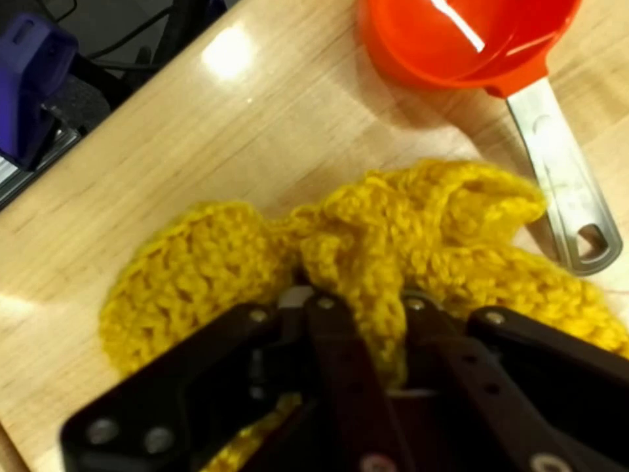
> How long is the metal handle at (x=560, y=157)?
about 6.9 cm
> Which of the two, the red measuring cup at (x=455, y=52) or the purple clamp at (x=25, y=84), is further from the camera?
the purple clamp
> Say how far the red measuring cup at (x=455, y=52) is from the wooden tabletop at (x=55, y=275).
about 18.3 cm
> From the camera's point of view, is the wooden tabletop at (x=55, y=275) or the metal handle at (x=560, y=157) farther away?
the wooden tabletop
